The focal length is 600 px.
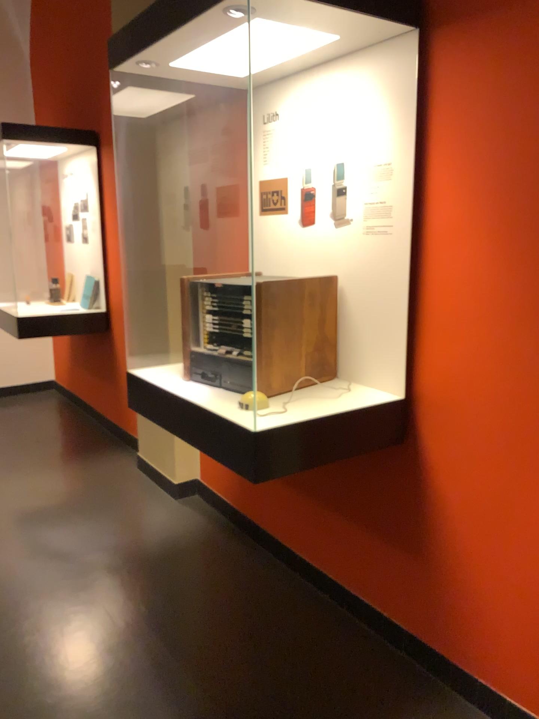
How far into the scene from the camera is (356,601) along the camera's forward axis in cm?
228

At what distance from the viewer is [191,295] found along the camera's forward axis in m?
2.12

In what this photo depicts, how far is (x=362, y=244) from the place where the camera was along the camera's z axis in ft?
6.62

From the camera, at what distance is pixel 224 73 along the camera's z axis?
2.13m

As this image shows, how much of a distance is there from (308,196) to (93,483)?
219 centimetres

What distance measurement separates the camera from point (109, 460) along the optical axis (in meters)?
3.85

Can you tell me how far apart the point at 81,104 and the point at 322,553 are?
10.8 ft

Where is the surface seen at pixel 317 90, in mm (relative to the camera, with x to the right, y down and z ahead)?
(171, -917, 2109)

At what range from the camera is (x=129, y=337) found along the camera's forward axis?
3.50 metres

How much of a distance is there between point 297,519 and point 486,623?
93 cm

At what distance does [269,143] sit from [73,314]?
7.40 feet

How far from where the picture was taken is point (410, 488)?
1.99 meters

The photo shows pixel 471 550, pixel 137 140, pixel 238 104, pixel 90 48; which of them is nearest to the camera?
pixel 471 550

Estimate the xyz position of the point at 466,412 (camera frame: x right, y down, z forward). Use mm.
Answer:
(578, 179, 1757)

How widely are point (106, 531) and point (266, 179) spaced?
71.6 inches

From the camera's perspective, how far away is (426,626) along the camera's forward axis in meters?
1.99

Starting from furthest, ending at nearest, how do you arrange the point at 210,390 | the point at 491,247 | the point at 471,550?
1. the point at 210,390
2. the point at 471,550
3. the point at 491,247

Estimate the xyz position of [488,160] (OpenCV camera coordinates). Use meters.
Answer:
(0.58, -0.51, 1.59)

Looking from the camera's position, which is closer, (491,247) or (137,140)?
(491,247)

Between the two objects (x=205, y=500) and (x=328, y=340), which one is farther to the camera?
(x=205, y=500)

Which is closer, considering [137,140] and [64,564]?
[64,564]

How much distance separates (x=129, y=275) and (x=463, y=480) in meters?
2.24

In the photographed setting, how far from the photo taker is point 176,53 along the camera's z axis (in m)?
1.88
